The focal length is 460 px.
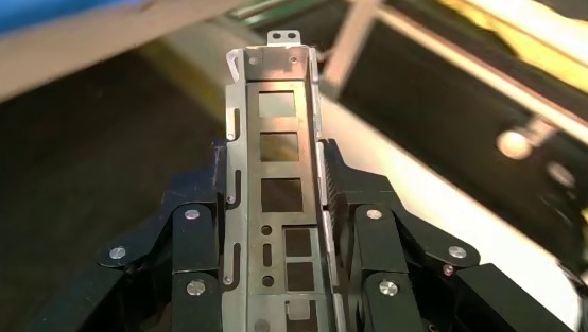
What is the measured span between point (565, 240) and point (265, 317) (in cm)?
133.9

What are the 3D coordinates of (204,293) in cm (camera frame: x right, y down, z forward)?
(-1.9, 2.7, 9.6)

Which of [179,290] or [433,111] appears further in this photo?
[433,111]

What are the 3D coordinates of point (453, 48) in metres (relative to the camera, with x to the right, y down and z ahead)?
(0.320, -0.239, 0.961)

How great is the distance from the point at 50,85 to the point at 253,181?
0.380 metres

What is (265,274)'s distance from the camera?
141 mm

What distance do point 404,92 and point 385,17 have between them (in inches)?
18.67

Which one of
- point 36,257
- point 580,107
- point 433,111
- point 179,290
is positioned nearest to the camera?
point 179,290

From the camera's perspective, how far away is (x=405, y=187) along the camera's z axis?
0.579 m

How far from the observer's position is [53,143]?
400mm

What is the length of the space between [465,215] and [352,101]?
2.571 ft

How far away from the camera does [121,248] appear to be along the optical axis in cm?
10.8

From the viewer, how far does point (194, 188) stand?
5.23 inches

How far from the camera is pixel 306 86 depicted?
0.590ft

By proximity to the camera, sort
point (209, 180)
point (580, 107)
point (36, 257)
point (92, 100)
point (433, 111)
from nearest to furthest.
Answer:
point (209, 180) < point (36, 257) < point (92, 100) < point (580, 107) < point (433, 111)

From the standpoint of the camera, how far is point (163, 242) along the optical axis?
116 millimetres

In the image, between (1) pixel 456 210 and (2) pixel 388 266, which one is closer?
(2) pixel 388 266

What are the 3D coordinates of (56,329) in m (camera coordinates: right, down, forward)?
(-0.045, 0.031, 0.084)

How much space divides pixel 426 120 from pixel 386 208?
4.376 ft

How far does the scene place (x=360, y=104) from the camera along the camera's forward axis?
4.386 ft

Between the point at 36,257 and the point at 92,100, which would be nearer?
the point at 36,257

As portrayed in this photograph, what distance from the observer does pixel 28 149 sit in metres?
0.387

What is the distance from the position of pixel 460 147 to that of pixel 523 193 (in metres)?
0.204
